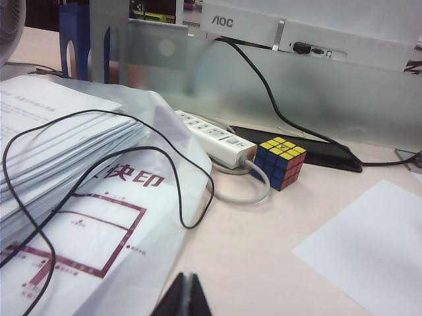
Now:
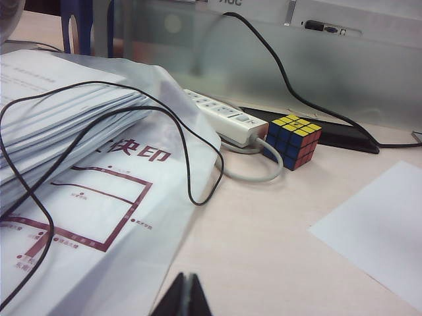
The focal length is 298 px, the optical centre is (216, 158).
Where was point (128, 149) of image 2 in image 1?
[124, 175]
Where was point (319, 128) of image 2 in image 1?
[304, 150]
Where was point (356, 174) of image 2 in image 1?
[339, 194]
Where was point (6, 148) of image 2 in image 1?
[12, 181]
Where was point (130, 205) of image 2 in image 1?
[126, 232]
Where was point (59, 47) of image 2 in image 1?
[57, 67]
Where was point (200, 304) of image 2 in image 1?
on the gripper
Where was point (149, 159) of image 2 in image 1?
[143, 184]
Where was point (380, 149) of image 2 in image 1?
[363, 168]
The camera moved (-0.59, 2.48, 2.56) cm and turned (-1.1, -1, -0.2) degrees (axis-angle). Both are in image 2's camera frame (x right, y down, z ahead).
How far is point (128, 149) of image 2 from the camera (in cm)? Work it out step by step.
Match in image 1: (124, 175)
Lens distortion: small
Without the rotation = (124, 175) rotated by (1.1, 1, 0.2) degrees = (130, 169)
Parallax in y = 169 - 149 = 20 px
Pixels from centre = 169 - 158 = 11 px
Depth = (focal length * move down - pixels from centre * move ahead) / parallax = (298 * 2.48 - 11 * 2.56) / 20 = (739.04 - 28.16) / 20 = 710.88 / 20 = 35.5 cm
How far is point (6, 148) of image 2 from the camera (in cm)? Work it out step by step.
Match in image 1: (12, 181)
Lens distortion: small
Without the rotation = (12, 181) rotated by (1.1, 1, 0.2) degrees = (20, 174)
Parallax in y = 174 - 148 = 26 px
Pixels from centre = 174 - 158 = 16 px
Depth = (focal length * move down - pixels from centre * move ahead) / parallax = (298 * 2.48 - 16 * 2.56) / 26 = (739.04 - 40.96) / 26 = 698.08 / 26 = 26.8 cm
